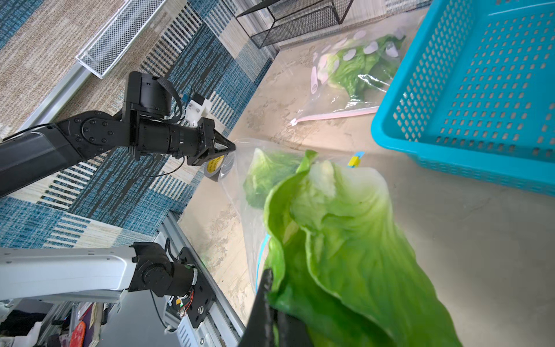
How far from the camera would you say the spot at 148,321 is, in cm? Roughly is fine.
about 50 cm
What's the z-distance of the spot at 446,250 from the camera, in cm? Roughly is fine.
about 24 cm
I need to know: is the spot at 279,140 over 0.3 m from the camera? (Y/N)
Y
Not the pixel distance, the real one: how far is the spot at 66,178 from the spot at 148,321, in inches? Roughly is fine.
about 16 in
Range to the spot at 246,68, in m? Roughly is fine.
about 0.79 m
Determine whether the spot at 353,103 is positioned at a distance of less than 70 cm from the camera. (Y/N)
Y
